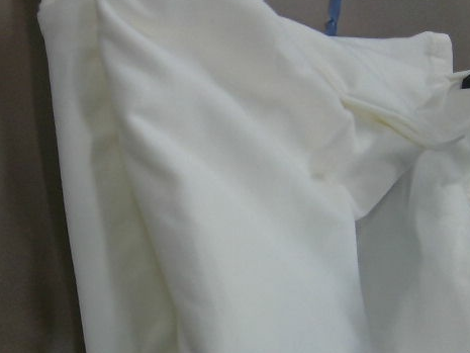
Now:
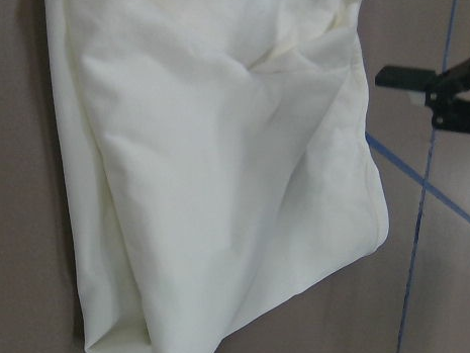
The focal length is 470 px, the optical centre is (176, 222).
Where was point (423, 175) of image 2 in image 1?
out of view
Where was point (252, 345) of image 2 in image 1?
out of view
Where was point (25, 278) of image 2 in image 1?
out of view
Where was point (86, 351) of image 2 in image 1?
out of view
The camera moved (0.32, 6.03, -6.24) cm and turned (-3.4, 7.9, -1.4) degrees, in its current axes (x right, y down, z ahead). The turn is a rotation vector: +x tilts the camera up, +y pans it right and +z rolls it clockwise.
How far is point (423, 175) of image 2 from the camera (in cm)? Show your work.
Match in image 1: out of view, so can't triangulate
Depth by eye: about 59.0 cm
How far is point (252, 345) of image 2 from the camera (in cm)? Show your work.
Match in image 1: out of view, so can't triangulate
Depth by eye: about 37.3 cm
